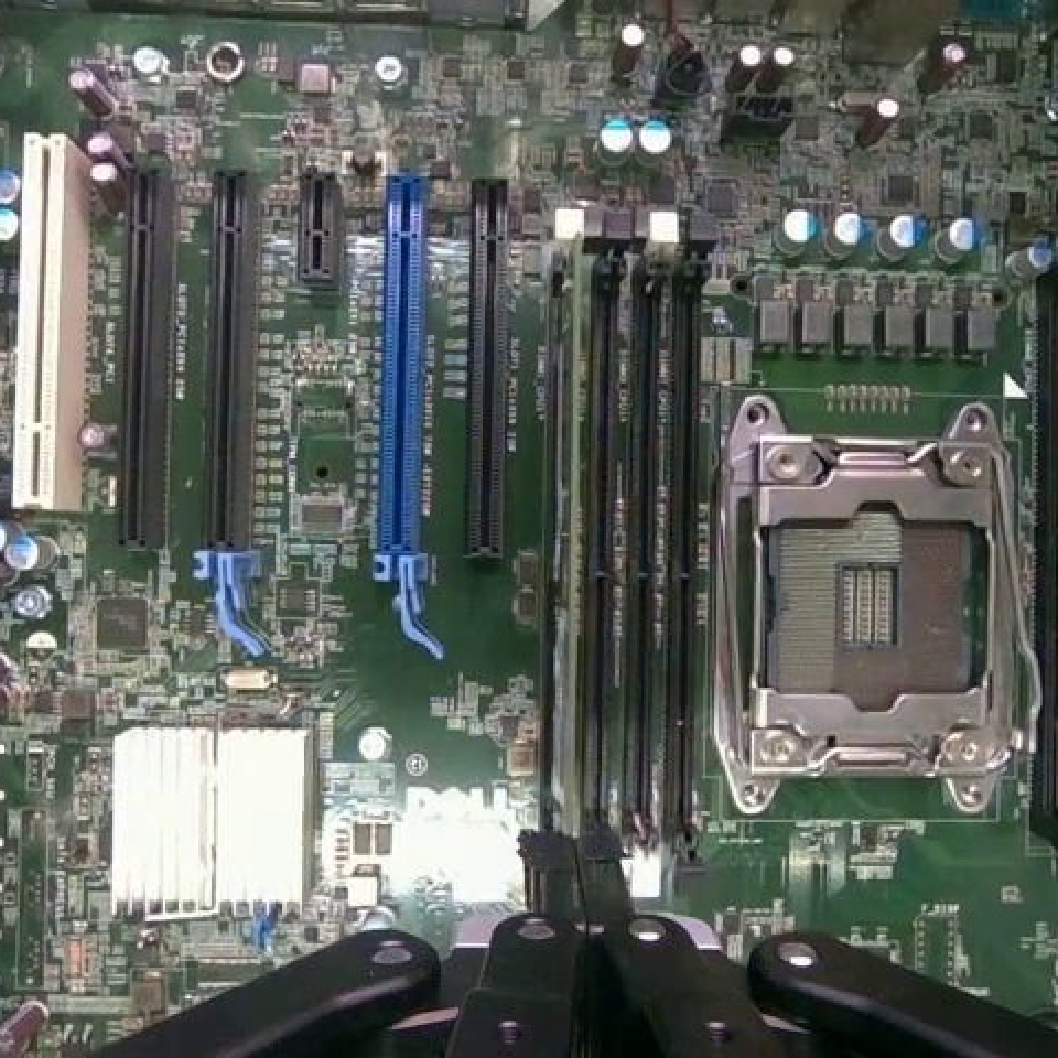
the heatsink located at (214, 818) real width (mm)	44
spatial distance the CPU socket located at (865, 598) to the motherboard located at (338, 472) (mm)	134
